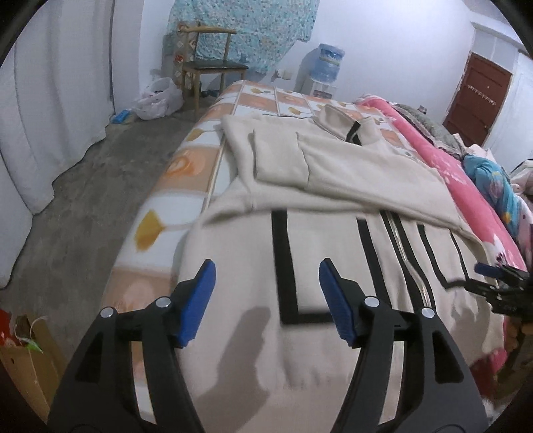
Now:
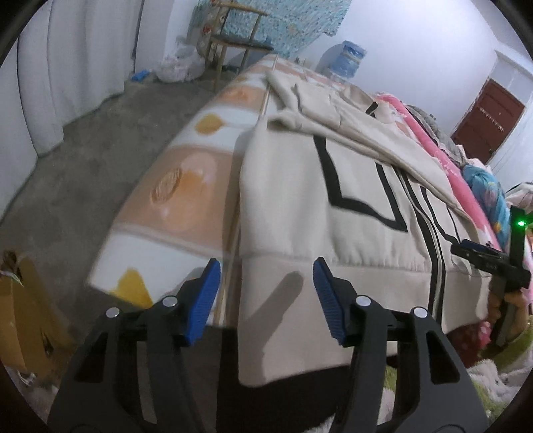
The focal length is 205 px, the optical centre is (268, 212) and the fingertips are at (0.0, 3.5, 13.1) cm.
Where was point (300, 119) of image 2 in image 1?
[253, 195]
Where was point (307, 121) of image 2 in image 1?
[264, 191]
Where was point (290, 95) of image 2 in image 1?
[245, 153]
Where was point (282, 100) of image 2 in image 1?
[236, 161]
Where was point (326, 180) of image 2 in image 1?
[278, 291]
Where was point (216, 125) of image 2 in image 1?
[155, 231]
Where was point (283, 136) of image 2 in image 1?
[230, 229]
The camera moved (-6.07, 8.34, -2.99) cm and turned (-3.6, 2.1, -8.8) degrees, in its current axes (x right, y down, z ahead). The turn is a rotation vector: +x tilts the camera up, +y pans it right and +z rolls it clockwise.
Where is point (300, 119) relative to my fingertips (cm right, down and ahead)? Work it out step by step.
Same point in image 1: (253, 195)
Lens distortion: too large to triangulate
Estimated depth: about 23.4 cm
Right of the camera: about 4.0 cm
Down from the camera: about -11.5 cm
Offset = (right, down, depth) - fingertips = (4.0, -11.5, 23.4) - (0.0, 3.5, 13.1) = (4.0, -15.0, 10.3) cm
Between the fingers? no
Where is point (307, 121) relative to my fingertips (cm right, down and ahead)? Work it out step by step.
Same point in image 1: (264, 191)
Lens distortion: too large to triangulate
Estimated depth: about 24.1 cm
Right of the camera: about 5.1 cm
Down from the camera: about -11.7 cm
Offset = (right, down, depth) - fingertips = (5.1, -11.7, 24.1) - (0.0, 3.5, 13.1) = (5.1, -15.2, 11.0) cm
Between the fingers? no
